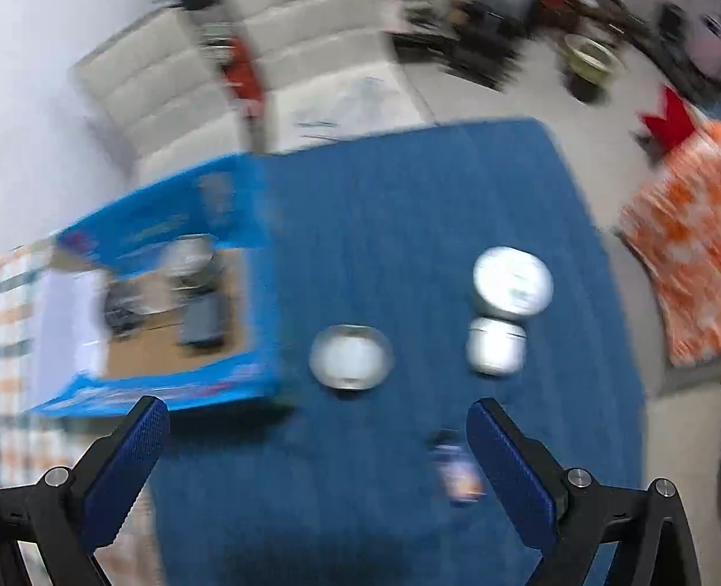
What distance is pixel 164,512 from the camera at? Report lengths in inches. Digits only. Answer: 13.5
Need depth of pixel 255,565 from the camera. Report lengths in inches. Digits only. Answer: 12.5
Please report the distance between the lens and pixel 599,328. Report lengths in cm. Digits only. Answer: 35.3
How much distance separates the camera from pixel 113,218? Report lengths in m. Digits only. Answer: 0.354
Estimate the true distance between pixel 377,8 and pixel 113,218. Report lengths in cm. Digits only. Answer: 93.2
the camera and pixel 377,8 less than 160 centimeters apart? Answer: yes
